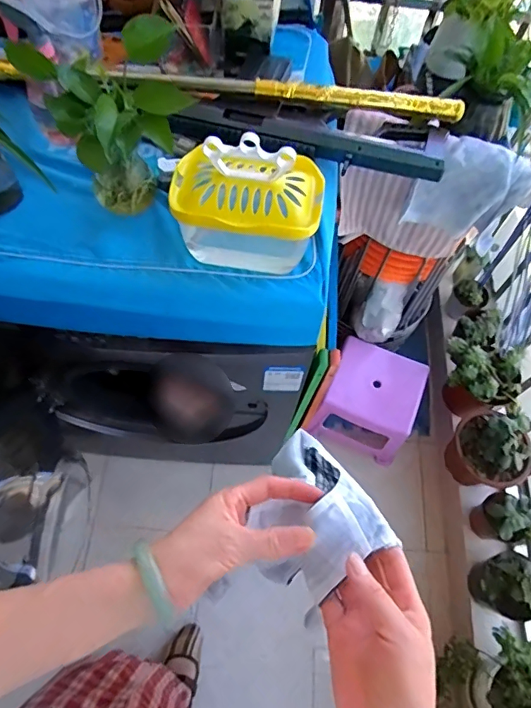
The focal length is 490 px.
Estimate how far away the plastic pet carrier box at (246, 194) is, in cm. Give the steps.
Edge pixels: (168, 203), (322, 203)
Physical span ≈ 19.3 cm
Apparent span = 322 − 168 = 154 px
Depth = focal length × physical span ÷ apparent span = 490 × 19.3 ÷ 154 = 61.4 cm
